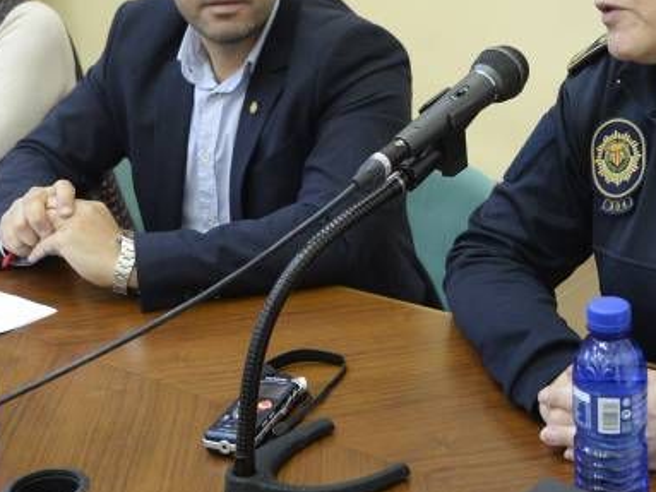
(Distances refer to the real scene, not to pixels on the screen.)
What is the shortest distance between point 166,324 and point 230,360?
168 mm

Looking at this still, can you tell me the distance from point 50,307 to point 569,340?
2.57 feet

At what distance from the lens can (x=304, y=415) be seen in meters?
1.36

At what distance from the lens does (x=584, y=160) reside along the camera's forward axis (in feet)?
5.04

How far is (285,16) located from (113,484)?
105 cm

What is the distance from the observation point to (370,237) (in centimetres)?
189

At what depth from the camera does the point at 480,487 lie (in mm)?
1189

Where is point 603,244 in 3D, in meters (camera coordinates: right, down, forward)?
(0.36, 0.00, 1.51)

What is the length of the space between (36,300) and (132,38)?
0.64 m

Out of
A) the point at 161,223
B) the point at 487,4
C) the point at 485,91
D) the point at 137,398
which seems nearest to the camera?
the point at 485,91

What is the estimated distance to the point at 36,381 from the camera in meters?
1.46

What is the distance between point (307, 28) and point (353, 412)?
2.92 feet

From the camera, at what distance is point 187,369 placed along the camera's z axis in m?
1.51

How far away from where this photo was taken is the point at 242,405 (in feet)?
3.69

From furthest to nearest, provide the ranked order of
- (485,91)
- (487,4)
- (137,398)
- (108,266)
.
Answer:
1. (487,4)
2. (108,266)
3. (137,398)
4. (485,91)

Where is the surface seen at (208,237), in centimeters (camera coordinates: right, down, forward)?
(-18, -1, 178)

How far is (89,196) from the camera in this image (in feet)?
7.84

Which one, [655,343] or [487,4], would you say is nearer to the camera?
[655,343]

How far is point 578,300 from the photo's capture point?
2359 millimetres

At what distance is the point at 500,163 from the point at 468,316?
6.83 ft

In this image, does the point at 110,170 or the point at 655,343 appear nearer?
the point at 655,343

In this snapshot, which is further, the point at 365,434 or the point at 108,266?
the point at 108,266

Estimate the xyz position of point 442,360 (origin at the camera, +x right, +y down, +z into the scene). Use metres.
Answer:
(0.14, 0.14, 1.48)
